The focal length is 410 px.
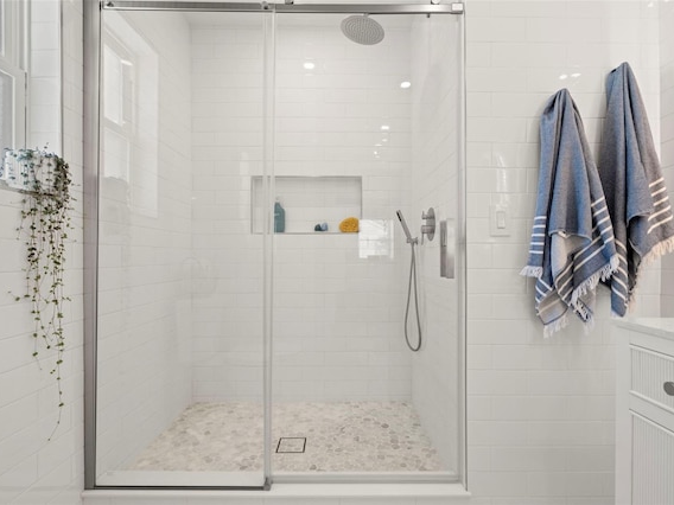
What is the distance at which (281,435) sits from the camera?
72.1 inches

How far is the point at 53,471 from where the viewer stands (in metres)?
1.56

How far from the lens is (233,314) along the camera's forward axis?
1.82m

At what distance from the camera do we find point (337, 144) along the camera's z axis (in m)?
1.87

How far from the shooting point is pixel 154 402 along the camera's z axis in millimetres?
1844

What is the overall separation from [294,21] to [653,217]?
1.69 meters

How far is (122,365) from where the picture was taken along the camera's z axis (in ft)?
5.96

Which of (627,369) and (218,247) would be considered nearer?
(627,369)

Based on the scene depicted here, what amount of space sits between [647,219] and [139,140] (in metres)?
2.13

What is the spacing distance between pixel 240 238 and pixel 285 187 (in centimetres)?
31

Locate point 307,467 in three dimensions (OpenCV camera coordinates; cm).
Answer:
(-13, 94, 177)

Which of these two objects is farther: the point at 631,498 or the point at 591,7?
the point at 591,7

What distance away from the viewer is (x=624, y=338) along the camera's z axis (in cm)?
116

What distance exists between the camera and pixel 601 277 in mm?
1613

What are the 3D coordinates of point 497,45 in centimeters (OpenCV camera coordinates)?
(68, -87, 170)

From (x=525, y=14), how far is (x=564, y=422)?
1730 mm

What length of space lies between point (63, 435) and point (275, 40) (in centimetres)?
186

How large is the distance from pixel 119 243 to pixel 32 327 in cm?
49

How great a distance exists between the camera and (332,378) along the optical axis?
1.89 metres

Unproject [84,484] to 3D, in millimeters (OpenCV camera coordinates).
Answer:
(-1067, 982, 1736)
